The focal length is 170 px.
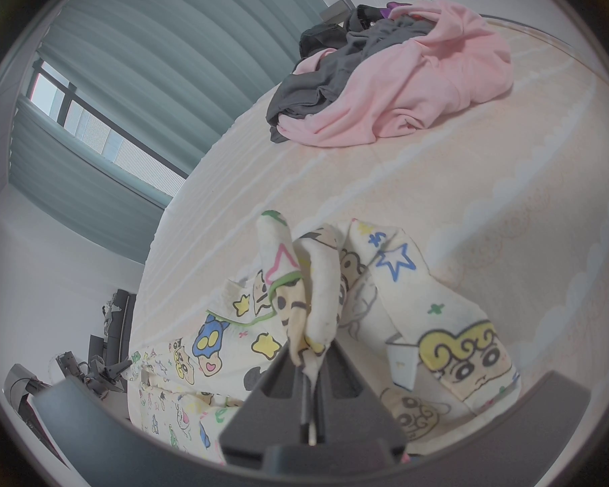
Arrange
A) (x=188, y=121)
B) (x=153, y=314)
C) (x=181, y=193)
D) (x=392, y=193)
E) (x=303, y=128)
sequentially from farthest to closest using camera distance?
(x=188, y=121), (x=181, y=193), (x=153, y=314), (x=303, y=128), (x=392, y=193)

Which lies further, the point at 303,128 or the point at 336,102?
the point at 303,128

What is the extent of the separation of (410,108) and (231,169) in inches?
15.08

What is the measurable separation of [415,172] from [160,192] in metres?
2.005

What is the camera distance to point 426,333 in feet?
0.227

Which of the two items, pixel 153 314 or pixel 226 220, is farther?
pixel 153 314

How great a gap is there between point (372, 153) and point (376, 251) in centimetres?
10.6

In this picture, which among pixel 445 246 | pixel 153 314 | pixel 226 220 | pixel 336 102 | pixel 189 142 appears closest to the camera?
pixel 445 246

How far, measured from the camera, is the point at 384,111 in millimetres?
128

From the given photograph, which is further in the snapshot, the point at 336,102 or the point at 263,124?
the point at 263,124

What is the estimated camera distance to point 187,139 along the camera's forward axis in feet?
3.623

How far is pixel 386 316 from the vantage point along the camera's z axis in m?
0.084

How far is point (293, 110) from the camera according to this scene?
0.227 m

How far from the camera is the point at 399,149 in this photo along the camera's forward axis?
129mm

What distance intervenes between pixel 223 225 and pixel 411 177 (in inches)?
10.12

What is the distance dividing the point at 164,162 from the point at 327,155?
177.0 centimetres

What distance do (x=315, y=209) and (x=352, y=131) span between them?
0.301ft

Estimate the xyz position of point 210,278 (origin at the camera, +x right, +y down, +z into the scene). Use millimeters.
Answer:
(-130, 49, 220)

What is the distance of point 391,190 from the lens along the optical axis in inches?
4.69

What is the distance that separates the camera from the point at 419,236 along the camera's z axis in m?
0.095

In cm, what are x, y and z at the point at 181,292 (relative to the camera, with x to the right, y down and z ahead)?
(-22.7, 9.0, 27.3)

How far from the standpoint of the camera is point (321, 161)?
0.182 meters

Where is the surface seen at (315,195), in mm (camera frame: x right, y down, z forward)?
(10, -47, 165)
